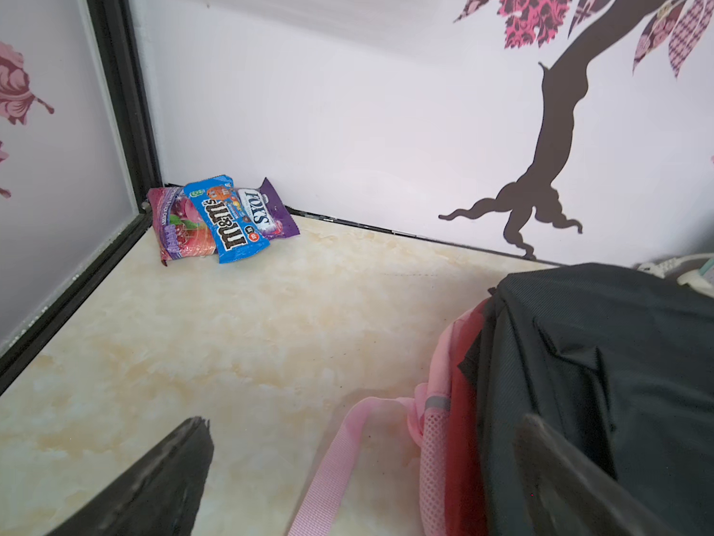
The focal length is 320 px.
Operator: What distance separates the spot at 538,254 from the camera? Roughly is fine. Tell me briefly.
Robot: The spot at 538,254 has a depth from the camera of 23in.
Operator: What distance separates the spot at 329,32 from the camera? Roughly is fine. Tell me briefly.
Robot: The spot at 329,32 has a depth from the camera of 15in.
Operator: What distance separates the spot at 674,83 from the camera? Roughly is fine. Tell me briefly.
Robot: The spot at 674,83 has a depth from the camera of 16in.
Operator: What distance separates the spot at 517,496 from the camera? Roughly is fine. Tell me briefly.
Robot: The spot at 517,496 has a depth from the camera of 6in.
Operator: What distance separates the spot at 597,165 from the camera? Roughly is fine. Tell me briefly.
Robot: The spot at 597,165 has a depth from the camera of 19in.
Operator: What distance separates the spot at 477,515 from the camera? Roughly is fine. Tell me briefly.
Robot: The spot at 477,515 has a depth from the camera of 7in.
